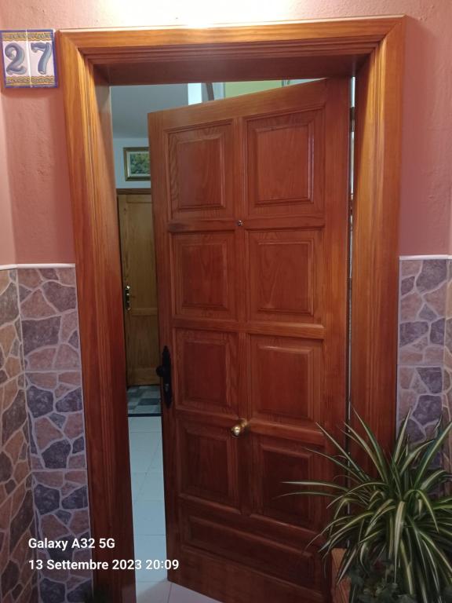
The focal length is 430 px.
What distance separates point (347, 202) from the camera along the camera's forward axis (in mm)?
1449

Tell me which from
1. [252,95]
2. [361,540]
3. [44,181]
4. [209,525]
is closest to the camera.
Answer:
[361,540]

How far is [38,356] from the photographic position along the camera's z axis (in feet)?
4.49

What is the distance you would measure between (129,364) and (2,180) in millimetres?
3644

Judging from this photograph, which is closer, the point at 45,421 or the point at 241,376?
the point at 45,421

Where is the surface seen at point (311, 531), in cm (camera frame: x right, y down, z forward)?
(33, 87, 164)

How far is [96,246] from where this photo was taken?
1.33 meters

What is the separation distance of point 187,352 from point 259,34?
116cm

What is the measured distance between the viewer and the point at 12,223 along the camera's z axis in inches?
52.3

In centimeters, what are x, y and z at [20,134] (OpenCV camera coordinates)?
(-62, -50, 130)

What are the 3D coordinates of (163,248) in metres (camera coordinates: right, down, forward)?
(-0.26, -0.22, 1.80)

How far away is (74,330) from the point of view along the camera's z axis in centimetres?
136

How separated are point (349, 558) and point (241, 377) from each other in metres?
0.75

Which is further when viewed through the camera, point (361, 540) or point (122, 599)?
point (122, 599)

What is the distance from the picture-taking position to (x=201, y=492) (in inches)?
73.6

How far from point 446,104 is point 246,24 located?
0.60 meters

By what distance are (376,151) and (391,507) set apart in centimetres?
96

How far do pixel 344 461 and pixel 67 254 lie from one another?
3.81 ft

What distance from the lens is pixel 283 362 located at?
5.32ft

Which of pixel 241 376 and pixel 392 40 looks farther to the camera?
pixel 241 376

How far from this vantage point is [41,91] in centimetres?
129

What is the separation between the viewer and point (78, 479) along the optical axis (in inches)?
55.2

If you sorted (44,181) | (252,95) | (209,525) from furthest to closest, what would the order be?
(209,525), (252,95), (44,181)
